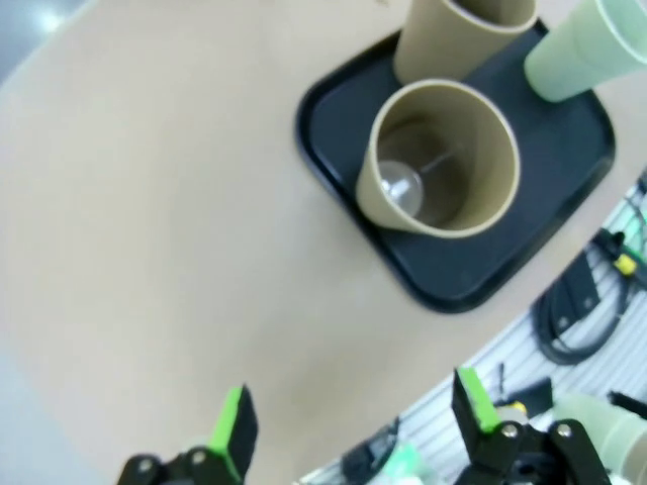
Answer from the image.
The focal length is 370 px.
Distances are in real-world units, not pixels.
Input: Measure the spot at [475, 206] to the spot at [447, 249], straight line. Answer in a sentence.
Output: A string stretched from the spot at [475, 206] to the spot at [447, 249] would measure 111 mm.
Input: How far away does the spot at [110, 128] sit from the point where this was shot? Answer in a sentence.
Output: From where the picture was taken, the spot at [110, 128] is about 325 mm away.
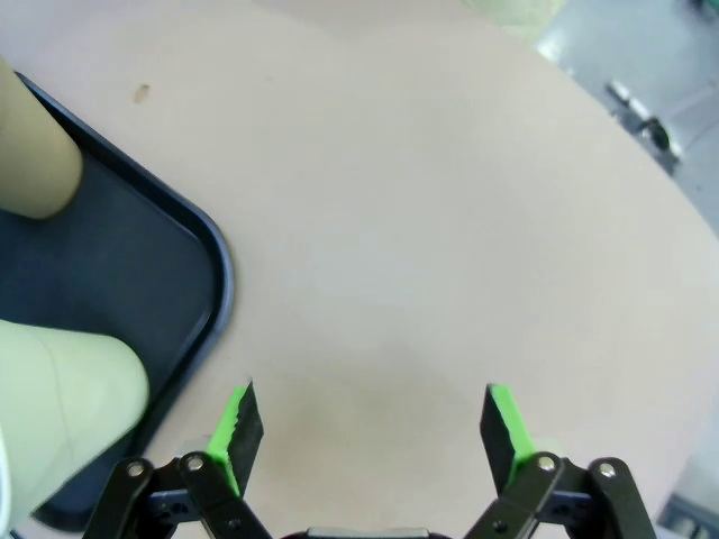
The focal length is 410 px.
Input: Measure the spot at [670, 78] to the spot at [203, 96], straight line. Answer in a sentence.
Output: A string stretched from the spot at [670, 78] to the spot at [203, 96] would measure 2325 mm.
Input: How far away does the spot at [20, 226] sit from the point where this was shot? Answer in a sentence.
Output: From where the picture was taken, the spot at [20, 226] is about 222 mm away.
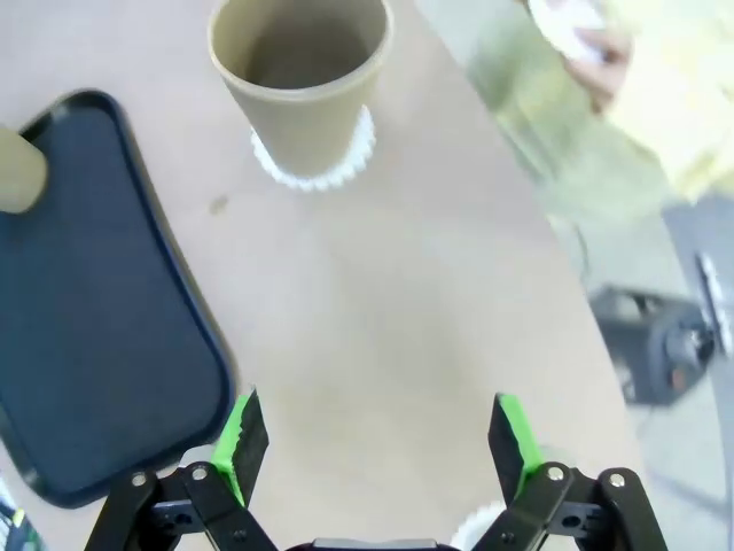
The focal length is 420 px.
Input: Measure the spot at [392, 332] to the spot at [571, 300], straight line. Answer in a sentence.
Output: A string stretched from the spot at [392, 332] to the spot at [571, 300] would measure 160 mm.
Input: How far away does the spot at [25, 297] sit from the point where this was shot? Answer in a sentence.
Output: From where the picture was taken, the spot at [25, 297] is about 282 mm away.
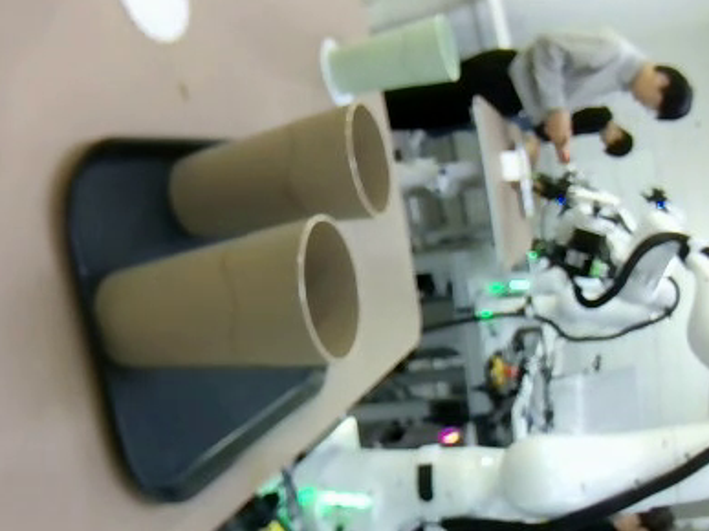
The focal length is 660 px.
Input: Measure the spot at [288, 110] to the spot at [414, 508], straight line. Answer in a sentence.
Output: A string stretched from the spot at [288, 110] to the spot at [414, 508] would measure 574 mm.
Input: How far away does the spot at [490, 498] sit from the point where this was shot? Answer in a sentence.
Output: From where the picture was taken, the spot at [490, 498] is about 891 mm away.
